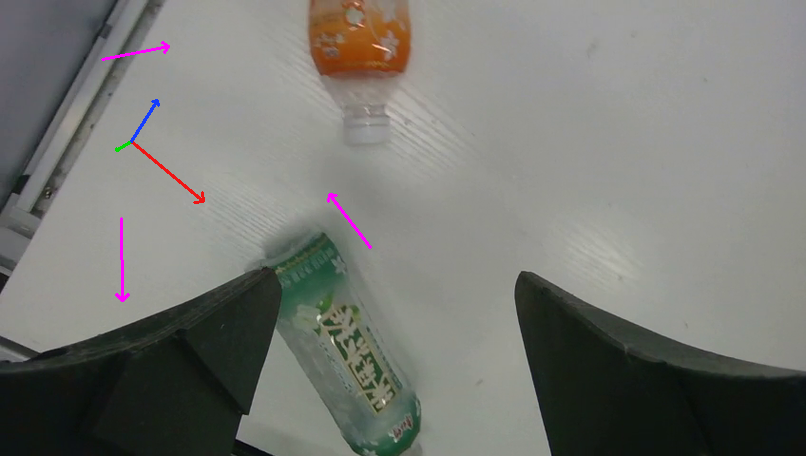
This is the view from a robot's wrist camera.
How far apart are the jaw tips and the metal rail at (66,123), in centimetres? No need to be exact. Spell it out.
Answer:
thirty centimetres
